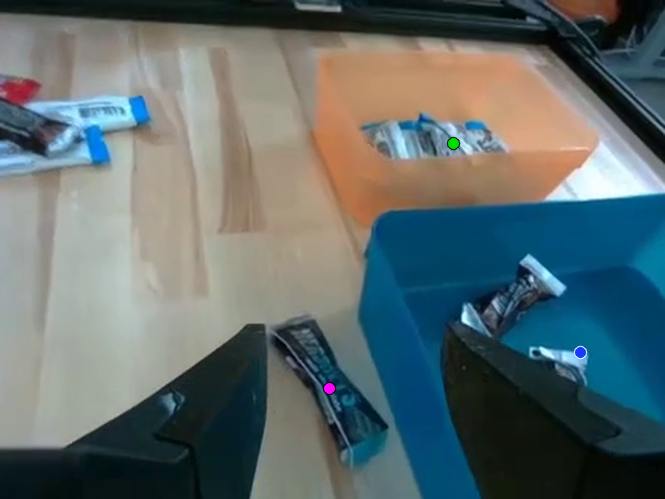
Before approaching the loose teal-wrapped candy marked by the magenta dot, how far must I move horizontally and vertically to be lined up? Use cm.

0.6cm left, 8.5cm down

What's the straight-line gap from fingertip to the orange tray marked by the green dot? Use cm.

31.7cm

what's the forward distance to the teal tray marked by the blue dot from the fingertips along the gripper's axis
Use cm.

17.4cm

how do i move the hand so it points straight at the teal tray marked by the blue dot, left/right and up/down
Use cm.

15.4cm right, 10.4cm down

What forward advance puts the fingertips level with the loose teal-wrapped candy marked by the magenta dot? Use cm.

10.9cm

